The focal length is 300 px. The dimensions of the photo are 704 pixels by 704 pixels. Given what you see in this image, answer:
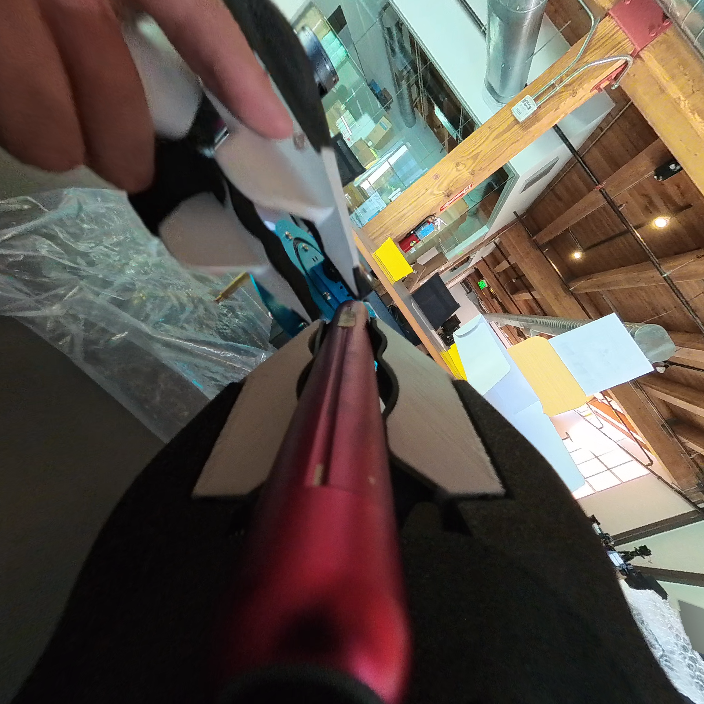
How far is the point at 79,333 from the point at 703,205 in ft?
15.875

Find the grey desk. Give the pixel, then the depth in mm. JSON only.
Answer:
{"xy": [57, 438], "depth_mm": 106}

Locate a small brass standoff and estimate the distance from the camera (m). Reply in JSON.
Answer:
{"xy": [232, 287], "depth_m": 0.240}

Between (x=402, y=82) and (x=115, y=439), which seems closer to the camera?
(x=115, y=439)

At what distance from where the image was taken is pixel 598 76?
6.631 feet

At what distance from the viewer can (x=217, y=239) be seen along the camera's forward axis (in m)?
0.134

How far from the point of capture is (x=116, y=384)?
0.434ft

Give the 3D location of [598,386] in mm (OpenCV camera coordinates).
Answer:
(955, 134, 1142)

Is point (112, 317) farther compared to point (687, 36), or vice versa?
point (687, 36)

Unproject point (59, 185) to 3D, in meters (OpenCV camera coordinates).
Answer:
(-0.166, -0.095, 0.168)

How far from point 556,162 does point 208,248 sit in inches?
206.88

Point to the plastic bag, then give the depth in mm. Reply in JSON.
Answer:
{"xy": [95, 285], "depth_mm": 149}

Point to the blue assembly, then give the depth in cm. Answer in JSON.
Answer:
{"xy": [304, 259], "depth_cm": 20.2}

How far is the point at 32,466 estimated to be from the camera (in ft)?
0.318

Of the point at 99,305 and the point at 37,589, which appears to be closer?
the point at 37,589

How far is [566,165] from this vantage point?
4411 mm

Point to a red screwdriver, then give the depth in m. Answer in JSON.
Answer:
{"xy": [335, 476], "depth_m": 0.051}

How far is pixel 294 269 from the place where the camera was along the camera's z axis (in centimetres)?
16.0

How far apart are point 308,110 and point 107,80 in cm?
6.3

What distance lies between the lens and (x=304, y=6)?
12.855ft

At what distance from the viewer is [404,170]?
4.058 metres

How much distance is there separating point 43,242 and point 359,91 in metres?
5.193
